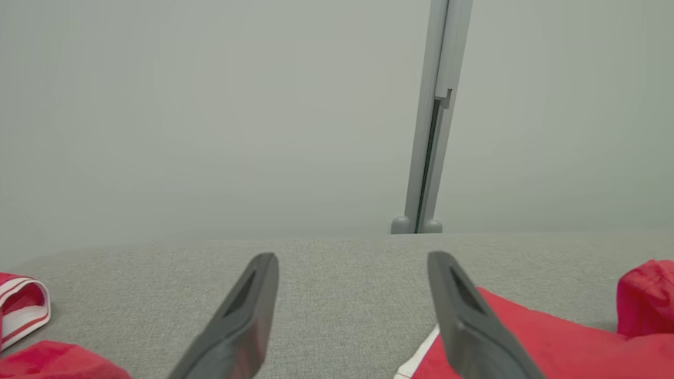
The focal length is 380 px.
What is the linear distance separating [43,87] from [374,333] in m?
0.698

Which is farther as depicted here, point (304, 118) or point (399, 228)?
point (399, 228)

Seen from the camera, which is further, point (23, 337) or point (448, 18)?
point (448, 18)

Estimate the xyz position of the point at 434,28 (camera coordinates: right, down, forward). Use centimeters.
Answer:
(16.9, -27.7, 68.0)

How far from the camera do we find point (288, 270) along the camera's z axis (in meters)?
0.390

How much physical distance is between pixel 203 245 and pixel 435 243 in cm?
28.3

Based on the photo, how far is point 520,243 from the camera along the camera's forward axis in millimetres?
461

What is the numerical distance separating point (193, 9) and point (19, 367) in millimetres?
579

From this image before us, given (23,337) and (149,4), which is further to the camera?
(149,4)

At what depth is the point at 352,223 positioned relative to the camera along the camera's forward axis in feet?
2.663

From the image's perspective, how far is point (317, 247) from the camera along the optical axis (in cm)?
45.0

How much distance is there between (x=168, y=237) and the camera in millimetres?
788

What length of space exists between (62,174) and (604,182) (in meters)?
1.097

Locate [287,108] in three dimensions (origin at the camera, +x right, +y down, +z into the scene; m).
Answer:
(-0.089, -0.144, 0.713)

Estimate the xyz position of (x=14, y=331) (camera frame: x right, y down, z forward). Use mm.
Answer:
(-253, 111, 291)

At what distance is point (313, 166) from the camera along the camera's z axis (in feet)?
2.483

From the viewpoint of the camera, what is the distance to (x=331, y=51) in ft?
2.239

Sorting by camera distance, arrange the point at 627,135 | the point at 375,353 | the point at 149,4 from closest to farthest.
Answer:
the point at 375,353 < the point at 149,4 < the point at 627,135

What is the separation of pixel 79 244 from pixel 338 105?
587 mm

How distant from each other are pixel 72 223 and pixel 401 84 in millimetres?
687

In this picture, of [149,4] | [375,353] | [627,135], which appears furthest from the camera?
[627,135]

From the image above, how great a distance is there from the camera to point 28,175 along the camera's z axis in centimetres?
71.9

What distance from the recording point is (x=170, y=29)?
0.652 meters
